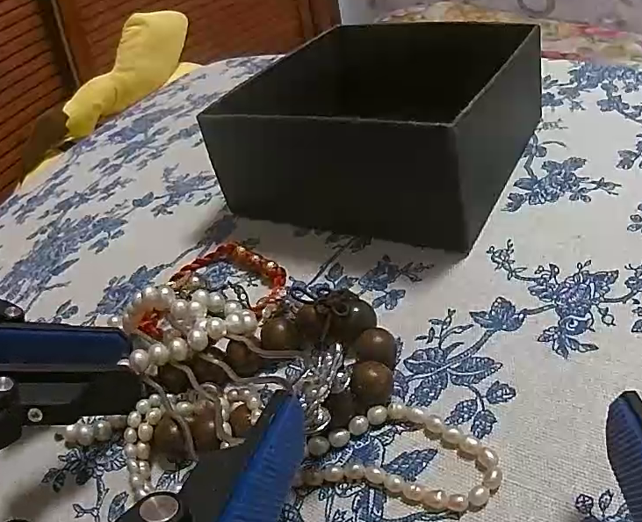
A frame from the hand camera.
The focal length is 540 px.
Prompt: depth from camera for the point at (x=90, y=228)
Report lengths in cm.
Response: 31.6 cm

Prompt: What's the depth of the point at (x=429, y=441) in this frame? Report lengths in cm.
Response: 14.9 cm

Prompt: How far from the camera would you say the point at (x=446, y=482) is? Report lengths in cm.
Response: 13.7 cm

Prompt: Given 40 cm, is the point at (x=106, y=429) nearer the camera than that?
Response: yes

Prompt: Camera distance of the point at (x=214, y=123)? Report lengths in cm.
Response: 23.6 cm

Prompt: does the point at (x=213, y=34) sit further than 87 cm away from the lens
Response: yes

